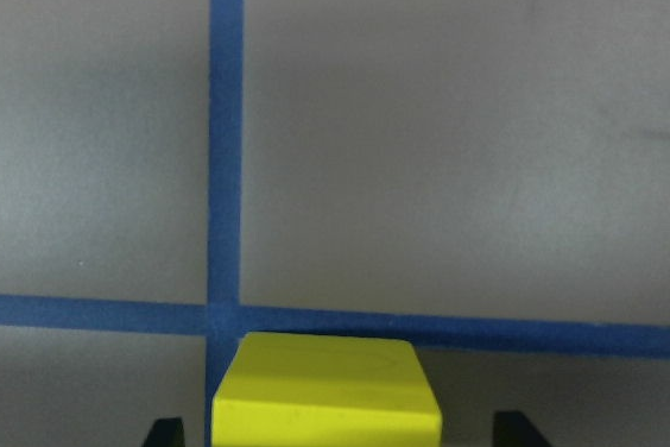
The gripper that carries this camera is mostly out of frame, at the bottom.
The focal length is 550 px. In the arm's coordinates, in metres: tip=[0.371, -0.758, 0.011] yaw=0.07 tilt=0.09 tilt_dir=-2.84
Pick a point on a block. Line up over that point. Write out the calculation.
Block: at (324, 422)
Where the gripper would land: (336, 415)
Error right in the picture ~ -0.001 m
Error up in the picture ~ 0.023 m
Picture right, in the arm's axes = (cos(yaw), sin(yaw)) = (cos(0.07), sin(0.07)) = (0.998, 0.070)
Picture up, in the arm's axes = (-sin(yaw), cos(yaw)) = (-0.070, 0.998)
Move = error right * picture right + error up * picture up = -0.001 * (0.998, 0.070) + 0.023 * (-0.070, 0.998) = (-0.003, 0.023) m
Target = tip + move = (0.371, -0.758) + (-0.003, 0.023) = (0.368, -0.735) m
Distance to move = sqrt((-0.003)**2 + 0.023**2) = 0.023 m
Lined up to begin with (within 0.02 m)? 0.023 >= 0.02, so no
